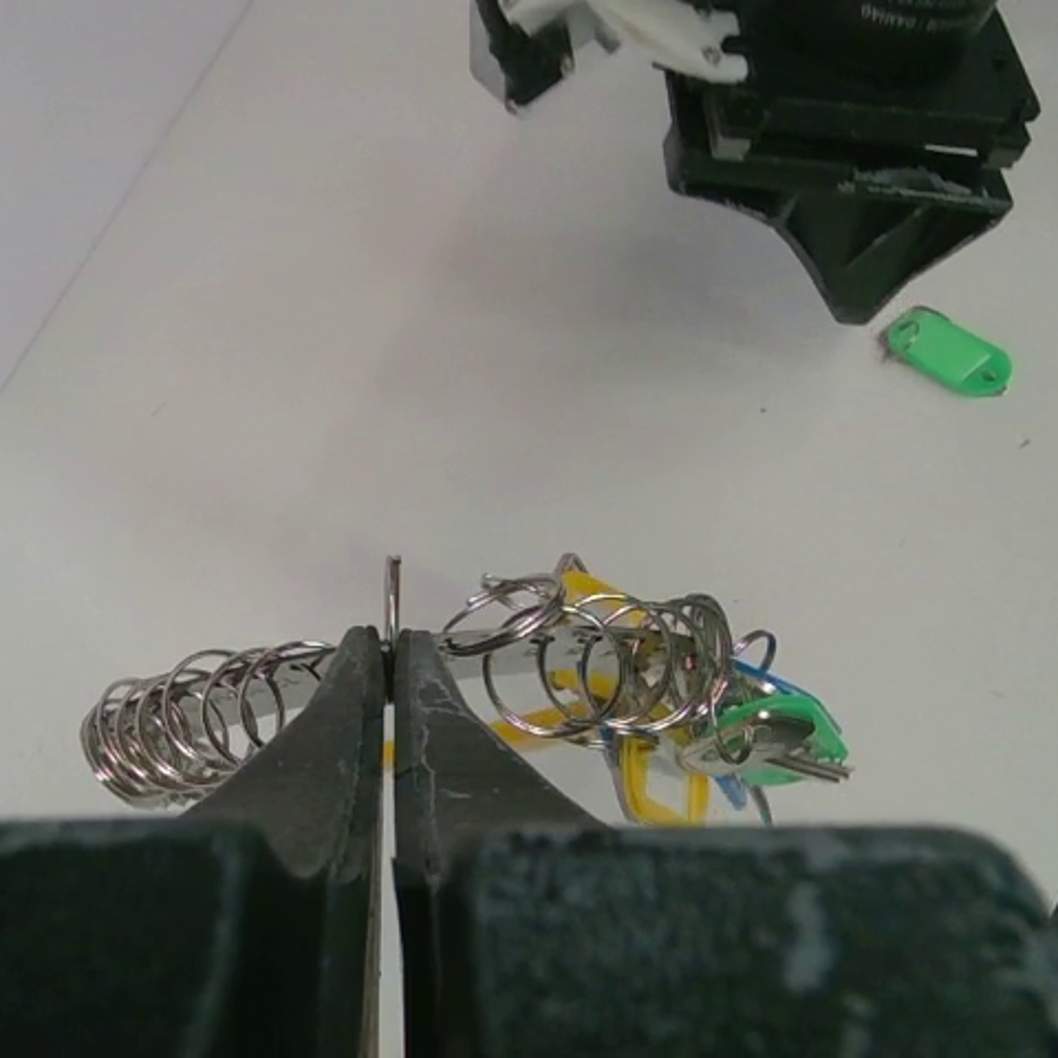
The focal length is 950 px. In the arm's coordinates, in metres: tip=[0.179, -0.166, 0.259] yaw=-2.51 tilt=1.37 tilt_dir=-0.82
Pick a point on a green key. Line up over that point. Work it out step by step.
Green key: pixel (946, 353)
Where the gripper would land: (737, 843)
Error right in the image ≈ 0.108 m
Error up in the image ≈ 0.173 m
Image right, in the arm's axes = (cos(yaw), sin(yaw)) = (cos(-2.51), sin(-2.51)) = (-0.807, -0.590)
Image up, in the arm's axes = (-sin(yaw), cos(yaw)) = (0.590, -0.807)
Move = error right × image right + error up × image up = 0.108 × (-0.807, -0.590) + 0.173 × (0.590, -0.807) = (0.015, -0.203) m
Target = tip + move = (0.179, -0.166) + (0.015, -0.203) = (0.194, -0.369) m
Distance to move = √(0.015² + (-0.203)²) = 0.204 m
Lined up already (within 0.02 m)? 0.204 ≥ 0.02, so no
